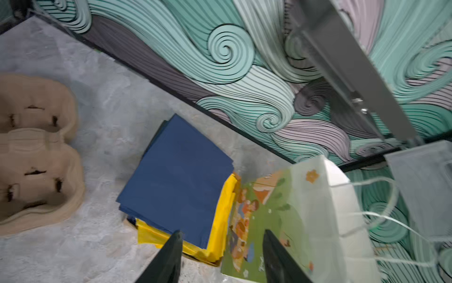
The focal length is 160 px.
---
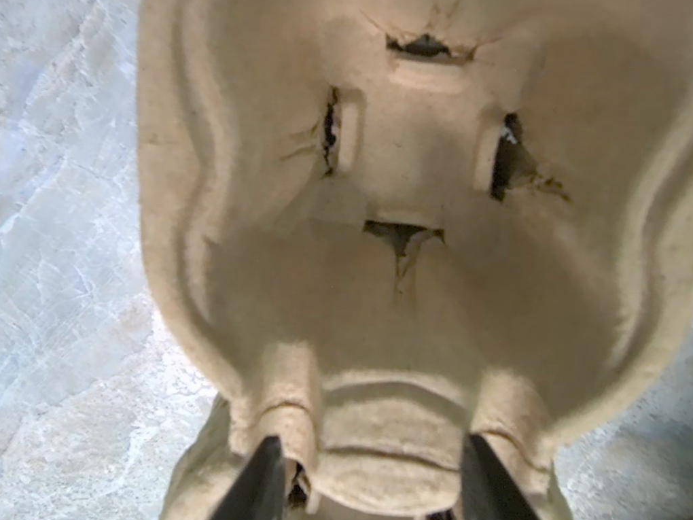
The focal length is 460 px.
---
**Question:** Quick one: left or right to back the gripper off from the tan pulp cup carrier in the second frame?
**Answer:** left

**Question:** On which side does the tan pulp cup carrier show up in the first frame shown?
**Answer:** left

